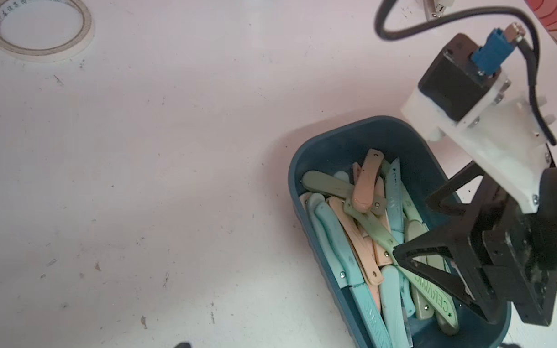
**Question:** For the log: distance between the spot at pixel (4, 307) and the spot at pixel (207, 179), in centimeters? Format: JSON
**Answer:** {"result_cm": 17.9}

**Question:** depth of the spot at pixel (207, 179)
Report lengths in centimeters. Format: JSON
**Answer:** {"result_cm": 34.6}

**Question:** Checking: how far is the spot at pixel (103, 205) from the spot at pixel (60, 321), in centimeters? Format: JSON
**Answer:** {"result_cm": 9.6}

